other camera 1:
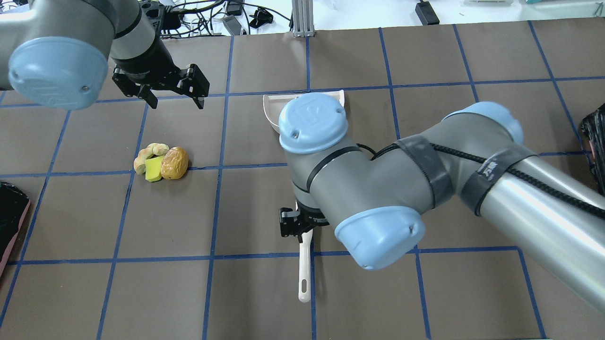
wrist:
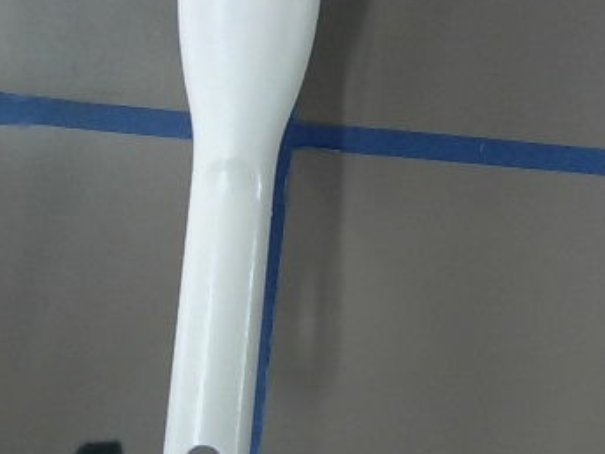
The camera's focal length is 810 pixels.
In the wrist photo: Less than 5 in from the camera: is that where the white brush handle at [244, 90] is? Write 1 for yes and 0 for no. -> 0
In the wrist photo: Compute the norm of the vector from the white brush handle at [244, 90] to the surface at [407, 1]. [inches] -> That's roughly 3.0 in.
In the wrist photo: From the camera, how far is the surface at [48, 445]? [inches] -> 12.8 in from the camera.
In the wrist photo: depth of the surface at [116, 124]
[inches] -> The depth is 10.8 in.
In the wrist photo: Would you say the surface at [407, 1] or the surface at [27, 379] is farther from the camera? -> My answer is the surface at [27, 379].
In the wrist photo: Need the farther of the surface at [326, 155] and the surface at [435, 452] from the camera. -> The surface at [435, 452] is deeper.
